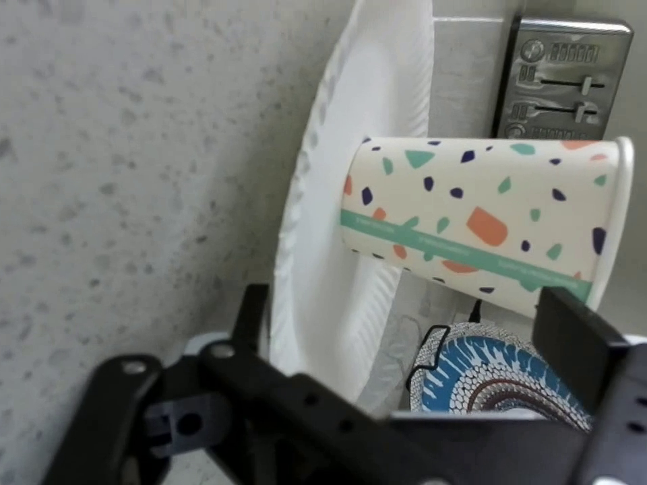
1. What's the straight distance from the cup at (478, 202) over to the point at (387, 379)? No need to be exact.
around 298 millimeters
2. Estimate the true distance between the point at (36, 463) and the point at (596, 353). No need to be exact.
around 131 millimeters
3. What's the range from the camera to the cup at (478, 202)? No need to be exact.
around 192 millimeters
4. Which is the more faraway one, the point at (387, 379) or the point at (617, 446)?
the point at (387, 379)
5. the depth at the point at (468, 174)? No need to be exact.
around 196 millimeters
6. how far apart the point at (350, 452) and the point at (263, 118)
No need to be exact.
around 102 millimeters
